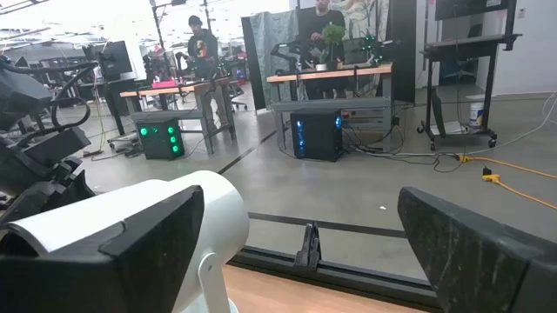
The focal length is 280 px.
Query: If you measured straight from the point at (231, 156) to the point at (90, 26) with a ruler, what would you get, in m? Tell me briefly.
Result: The Euclidean distance from the point at (231, 156) to the point at (90, 26) measures 3.037 m.
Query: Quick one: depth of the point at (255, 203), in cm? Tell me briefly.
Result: The range from the camera to the point at (255, 203) is 219.5 cm.
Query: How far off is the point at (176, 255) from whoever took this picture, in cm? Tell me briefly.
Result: The range from the camera to the point at (176, 255) is 8.1 cm.
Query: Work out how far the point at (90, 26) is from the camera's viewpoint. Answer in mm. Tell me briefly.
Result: From the viewpoint of this photo, the point at (90, 26) is 4018 mm away.
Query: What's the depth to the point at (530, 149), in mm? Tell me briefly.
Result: From the lens, the point at (530, 149) is about 2477 mm away.
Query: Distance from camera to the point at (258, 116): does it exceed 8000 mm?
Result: no
